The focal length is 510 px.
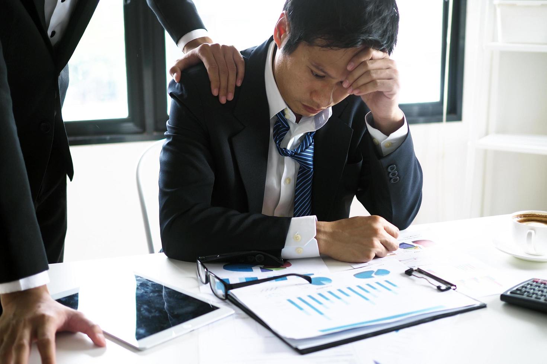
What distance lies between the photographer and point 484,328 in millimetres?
857

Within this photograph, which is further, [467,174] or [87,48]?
[467,174]

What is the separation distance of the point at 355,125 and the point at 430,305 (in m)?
0.72

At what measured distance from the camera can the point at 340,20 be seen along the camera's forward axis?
3.95 feet

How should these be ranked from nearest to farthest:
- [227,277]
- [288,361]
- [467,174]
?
[288,361], [227,277], [467,174]

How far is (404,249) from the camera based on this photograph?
1.22 m

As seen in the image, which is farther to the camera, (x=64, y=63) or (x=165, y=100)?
(x=165, y=100)

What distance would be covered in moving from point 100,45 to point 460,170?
2102mm

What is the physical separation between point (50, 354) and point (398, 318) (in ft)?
1.80

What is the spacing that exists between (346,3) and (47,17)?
81 centimetres

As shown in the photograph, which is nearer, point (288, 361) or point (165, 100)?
point (288, 361)

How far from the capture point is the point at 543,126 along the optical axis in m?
2.82

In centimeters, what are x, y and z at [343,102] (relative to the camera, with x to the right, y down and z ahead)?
(21, -23, 151)

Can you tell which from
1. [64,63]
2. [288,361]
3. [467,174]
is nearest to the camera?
[288,361]

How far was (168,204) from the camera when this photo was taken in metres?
1.23

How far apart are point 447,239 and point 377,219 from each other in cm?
21

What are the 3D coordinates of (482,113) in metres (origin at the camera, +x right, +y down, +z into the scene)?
(1.16, -0.38, 2.84)

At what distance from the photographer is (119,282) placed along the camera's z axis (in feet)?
3.43

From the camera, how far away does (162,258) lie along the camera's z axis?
120 cm

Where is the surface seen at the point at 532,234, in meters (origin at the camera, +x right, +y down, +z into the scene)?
(0.58, 0.12, 1.14)

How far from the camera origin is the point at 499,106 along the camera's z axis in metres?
2.83

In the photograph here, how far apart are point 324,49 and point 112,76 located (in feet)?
5.24

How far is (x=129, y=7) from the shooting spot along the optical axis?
2447mm
